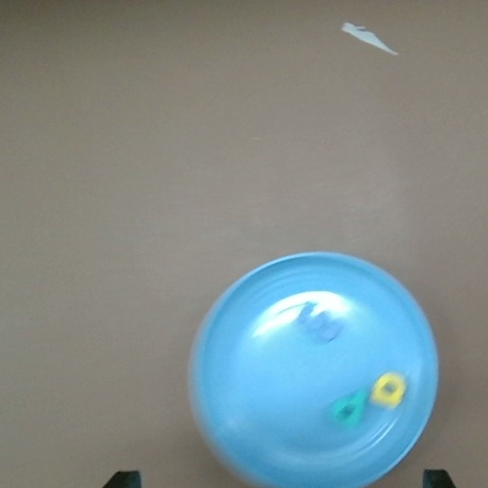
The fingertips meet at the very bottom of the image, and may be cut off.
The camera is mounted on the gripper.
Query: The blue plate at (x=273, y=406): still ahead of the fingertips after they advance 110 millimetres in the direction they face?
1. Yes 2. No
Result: 1.
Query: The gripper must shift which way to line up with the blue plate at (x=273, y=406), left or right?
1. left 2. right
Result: 1.
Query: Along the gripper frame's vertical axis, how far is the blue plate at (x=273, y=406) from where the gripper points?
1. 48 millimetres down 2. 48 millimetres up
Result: 1.
